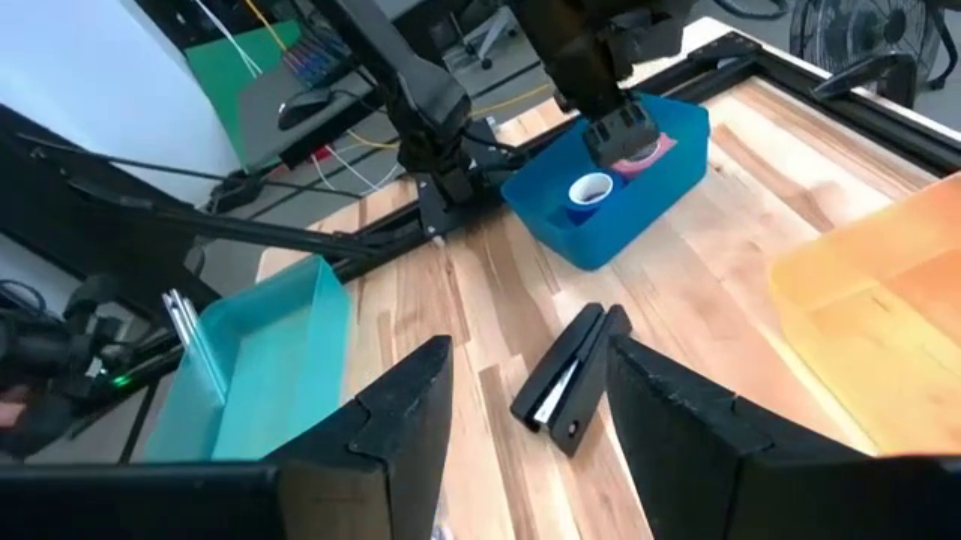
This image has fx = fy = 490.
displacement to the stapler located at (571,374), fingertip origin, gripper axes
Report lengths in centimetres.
Right by 5.3 cm, down by 15.3 cm and forward by 23.1 cm.
